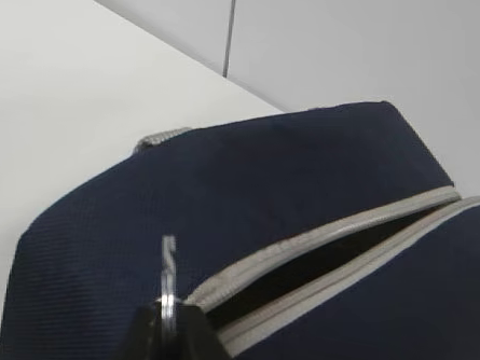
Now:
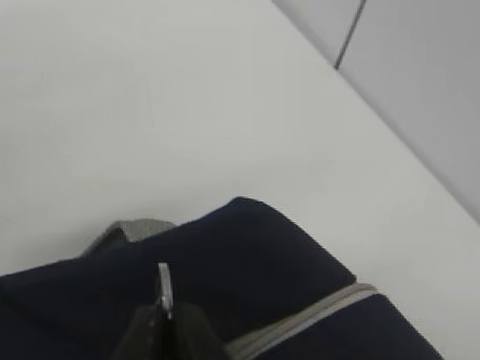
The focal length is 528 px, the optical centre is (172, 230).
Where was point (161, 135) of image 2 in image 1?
[101, 161]
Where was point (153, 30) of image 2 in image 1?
[65, 82]
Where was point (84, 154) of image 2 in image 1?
[39, 194]
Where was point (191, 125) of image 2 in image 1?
[125, 147]
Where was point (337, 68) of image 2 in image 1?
[225, 75]
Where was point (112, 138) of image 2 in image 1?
[59, 175]
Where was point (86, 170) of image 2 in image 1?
[45, 206]
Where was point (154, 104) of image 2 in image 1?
[87, 138]
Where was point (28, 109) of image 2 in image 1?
out of view
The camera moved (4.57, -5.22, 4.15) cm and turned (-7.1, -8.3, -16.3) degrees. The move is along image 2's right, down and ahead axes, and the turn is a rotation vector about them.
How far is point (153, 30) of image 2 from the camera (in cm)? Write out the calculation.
In image 1: (65, 82)
Lens distortion: small
Corrected for the turn = (65, 82) rotated by (7.1, 8.3, 16.3) degrees = (195, -3)
Parallax in x = 195 - 153 = 42 px
Pixels from centre = 195 - 172 = 23 px
Depth = (focal length × move right - pixels from centre × move ahead) / parallax = (528 × 4.57 - 23 × 4.15) / 42 = (2412.96 - 95.45) / 42 = 2317.51 / 42 = 55.2 cm
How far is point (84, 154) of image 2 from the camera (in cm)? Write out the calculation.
In image 1: (39, 194)
Lens distortion: small
Corrected for the turn = (39, 194) rotated by (7.1, 8.3, 16.3) degrees = (140, 105)
Parallax in x = 140 - 84 = 56 px
Pixels from centre = 140 - 172 = -32 px
Depth = (focal length × move right - pixels from centre × move ahead) / parallax = (528 × 4.57 - (-32) × 4.15) / 56 = (2412.96 - (-132.8)) / 56 = 2545.76 / 56 = 45.5 cm
